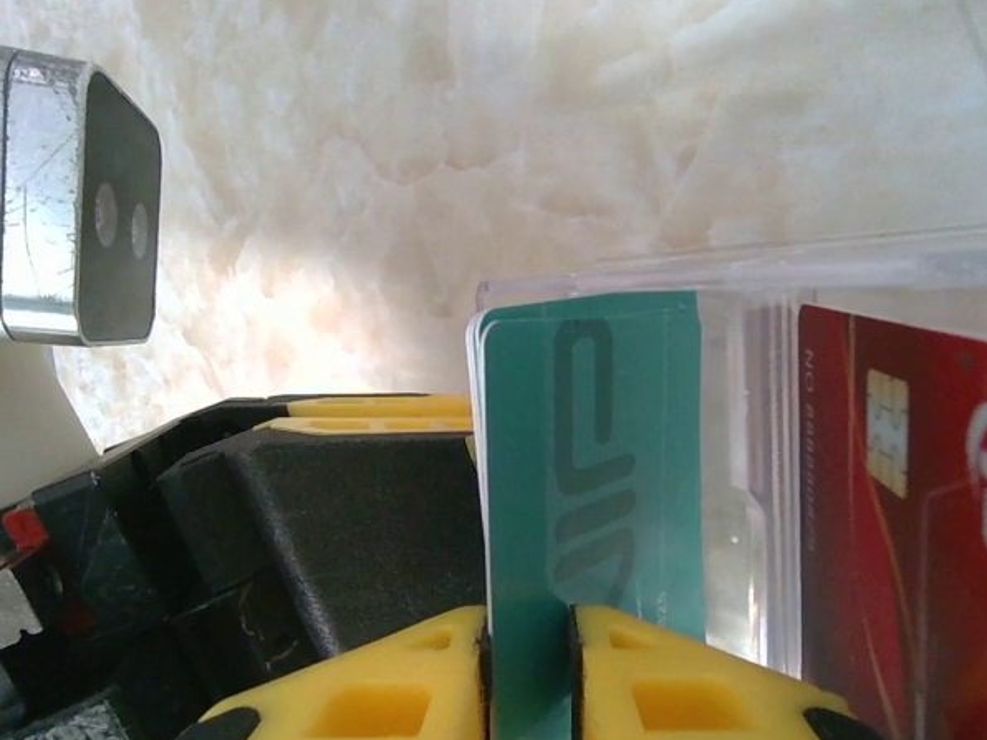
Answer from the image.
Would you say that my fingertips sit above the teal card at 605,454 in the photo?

No.

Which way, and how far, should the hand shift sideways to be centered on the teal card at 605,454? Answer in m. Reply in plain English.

0.010 m to the right, approximately.

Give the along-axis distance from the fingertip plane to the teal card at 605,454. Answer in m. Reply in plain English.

Around 0.014 m forward.

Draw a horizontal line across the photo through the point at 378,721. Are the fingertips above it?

Yes.

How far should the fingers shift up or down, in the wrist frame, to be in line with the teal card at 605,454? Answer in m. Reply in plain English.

That's 0.023 m up, gripper frame.

